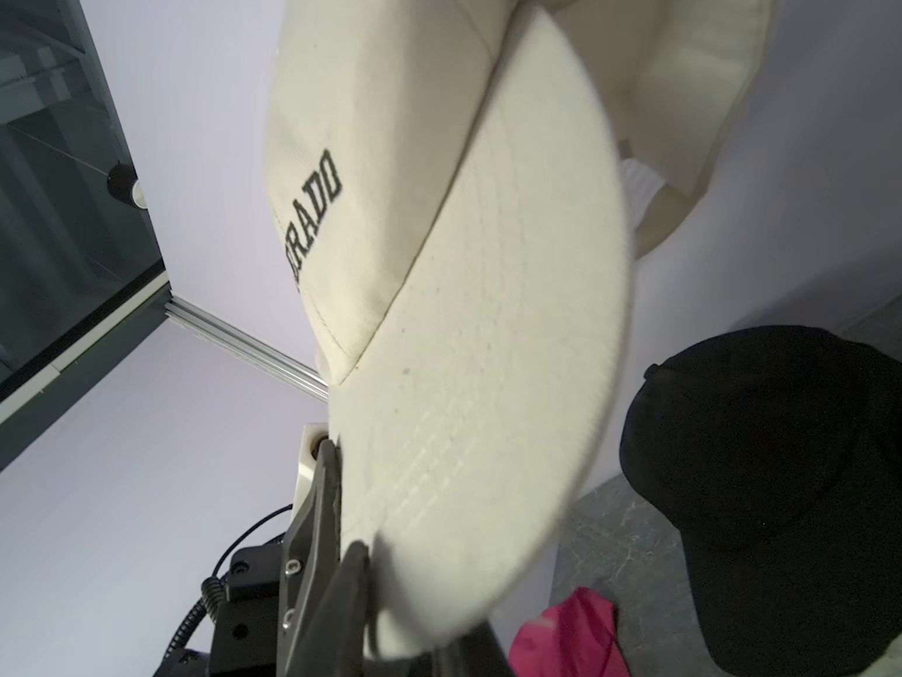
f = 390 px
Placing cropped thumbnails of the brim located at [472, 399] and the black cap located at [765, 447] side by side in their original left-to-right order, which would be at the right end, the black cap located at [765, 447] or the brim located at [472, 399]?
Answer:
the black cap
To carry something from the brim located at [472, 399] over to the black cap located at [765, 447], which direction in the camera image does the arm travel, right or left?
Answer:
right
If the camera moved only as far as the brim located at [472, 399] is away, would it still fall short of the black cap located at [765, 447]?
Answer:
yes
